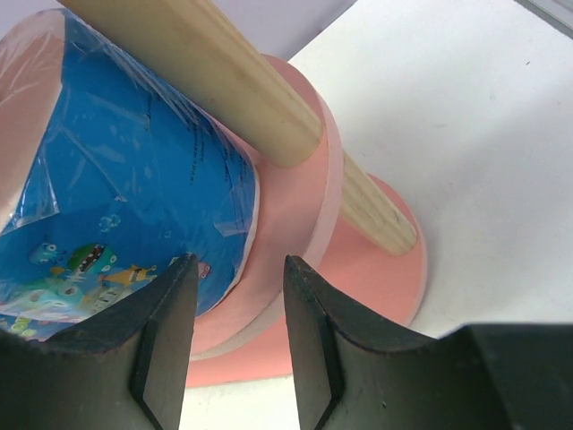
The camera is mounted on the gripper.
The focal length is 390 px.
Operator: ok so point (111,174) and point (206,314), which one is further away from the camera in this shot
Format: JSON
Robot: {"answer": "point (206,314)"}
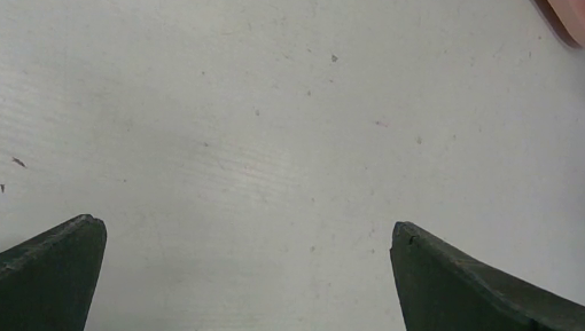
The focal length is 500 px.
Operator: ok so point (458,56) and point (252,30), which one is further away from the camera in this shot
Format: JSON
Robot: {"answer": "point (458,56)"}
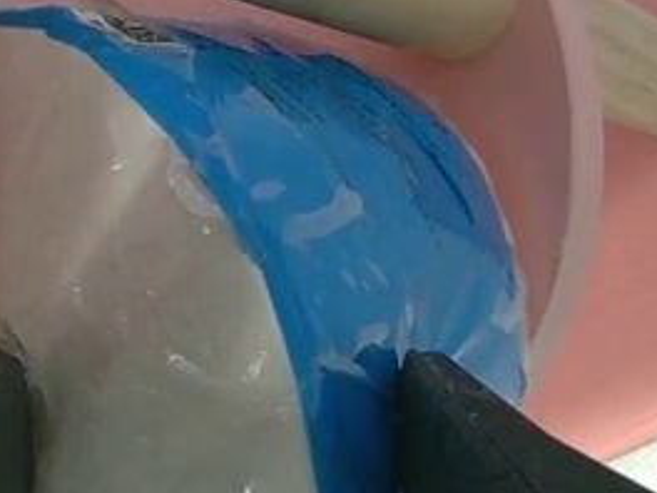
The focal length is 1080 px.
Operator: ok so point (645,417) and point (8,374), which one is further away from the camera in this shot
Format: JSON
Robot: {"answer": "point (645,417)"}
